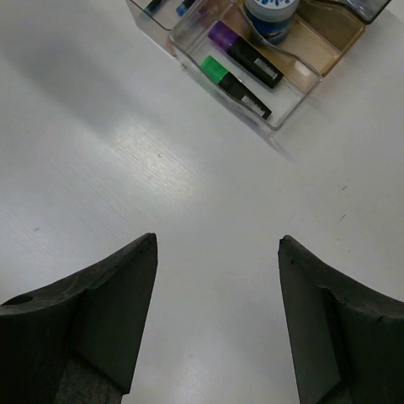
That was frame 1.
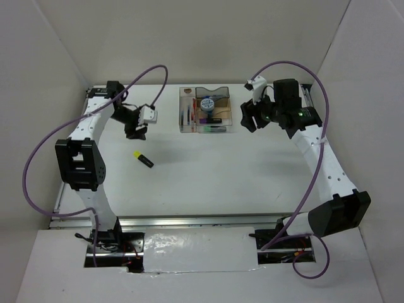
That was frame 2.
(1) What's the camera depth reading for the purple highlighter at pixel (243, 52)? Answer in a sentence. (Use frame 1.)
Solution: By my estimate, the purple highlighter at pixel (243, 52) is 0.402 m from the camera.
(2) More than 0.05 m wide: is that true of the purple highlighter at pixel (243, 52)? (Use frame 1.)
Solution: No
